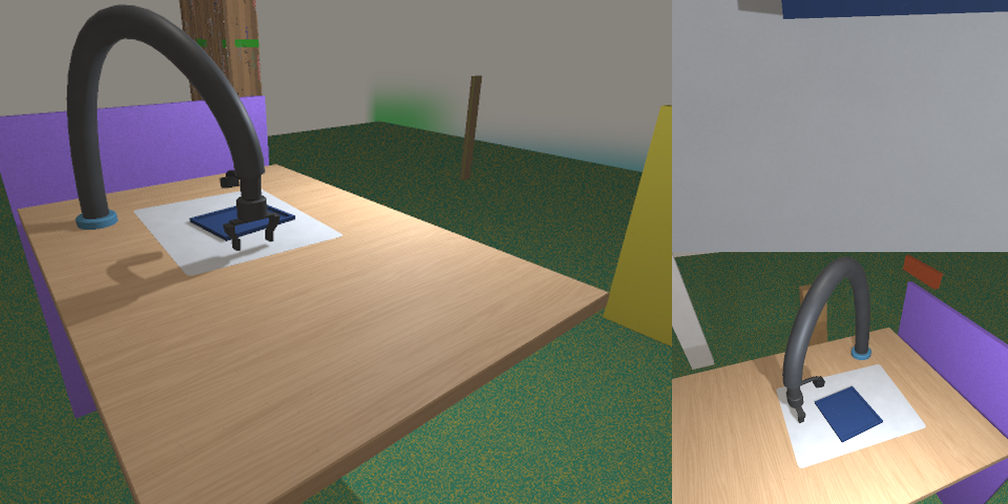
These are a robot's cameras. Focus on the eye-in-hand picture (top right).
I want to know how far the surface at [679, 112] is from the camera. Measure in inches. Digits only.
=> 4.9
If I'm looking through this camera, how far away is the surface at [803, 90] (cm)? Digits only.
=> 11.8
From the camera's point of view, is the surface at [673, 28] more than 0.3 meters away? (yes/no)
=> No.
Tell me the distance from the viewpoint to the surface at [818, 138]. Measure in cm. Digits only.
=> 12.0
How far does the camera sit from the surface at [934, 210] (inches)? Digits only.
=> 4.8
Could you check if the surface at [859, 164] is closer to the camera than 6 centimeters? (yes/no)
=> No.
